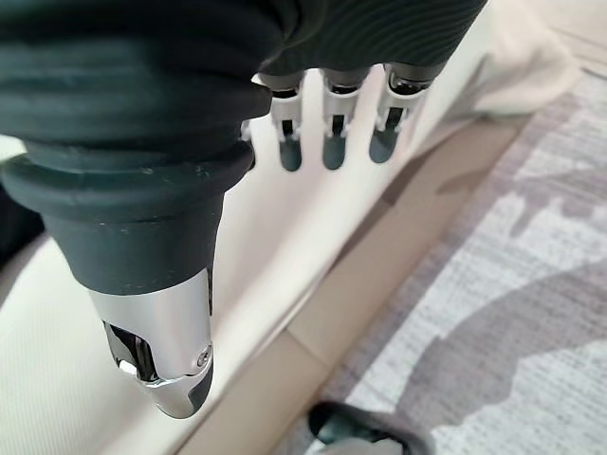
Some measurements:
Operator: What is the distance between the camera and pixel x=429, y=32?
Robot: about 85 mm
Operator: What is the distance between the camera and pixel x=466, y=368?
Robot: about 544 mm
Operator: What is the distance between the camera and pixel x=522, y=166?
Robot: about 684 mm
Operator: What is the distance between the camera and pixel x=540, y=118?
Robot: about 724 mm
Operator: What is the distance between the camera and pixel x=385, y=27?
Robot: about 82 mm
Operator: What is the distance between the camera and pixel x=605, y=172?
Robot: about 651 mm
Operator: Estimate how far from the lens pixel x=156, y=249 is.
Robot: about 62 mm
Operator: What is the Euclidean distance between pixel x=605, y=172 and pixel x=385, y=27?
Robot: about 885 mm
